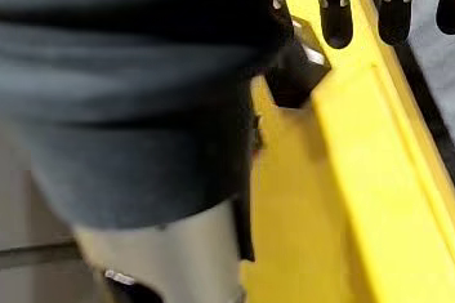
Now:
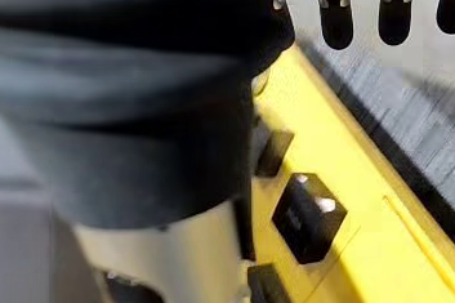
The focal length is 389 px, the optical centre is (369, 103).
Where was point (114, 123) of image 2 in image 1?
on the gripper
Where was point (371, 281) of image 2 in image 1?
[343, 134]
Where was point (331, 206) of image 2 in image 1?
[322, 60]
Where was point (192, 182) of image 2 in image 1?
on the gripper
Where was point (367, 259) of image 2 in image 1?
[344, 115]
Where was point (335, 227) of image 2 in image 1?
[321, 80]
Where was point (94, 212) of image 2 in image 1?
on the gripper
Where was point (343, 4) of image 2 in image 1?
on the gripper
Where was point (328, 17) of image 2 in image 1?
on the gripper
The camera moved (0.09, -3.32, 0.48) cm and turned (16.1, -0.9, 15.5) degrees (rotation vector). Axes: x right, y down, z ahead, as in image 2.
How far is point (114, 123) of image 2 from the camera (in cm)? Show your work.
Match in image 1: it moves with the camera, so can't triangulate
Depth ≈ 4.9 cm
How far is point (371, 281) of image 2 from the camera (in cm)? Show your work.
Match in image 1: (343, 134)
Lens distortion: small
Corrected for the turn = (343, 134) rotated by (-16.1, 0.9, -15.5) degrees = (373, 254)
Shift in y = 254 - 281 = -27 px
Pixels from centre = 254 - 103 = 151 px
Depth = (focal length × move down - pixels from centre × move ahead) / shift = (389 × (-3.32) - 151 × 0.48) / (-27) = (-1291.48 - 72.48) / (-27) = -1363.96 / (-27) = 50.5 cm
